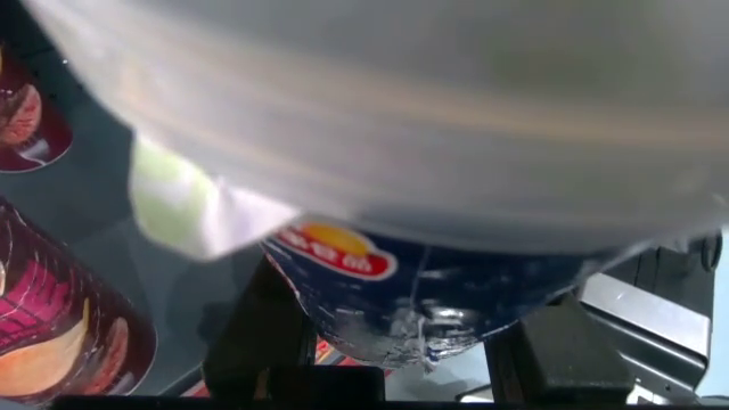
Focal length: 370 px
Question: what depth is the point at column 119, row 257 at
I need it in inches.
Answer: around 10.1 in

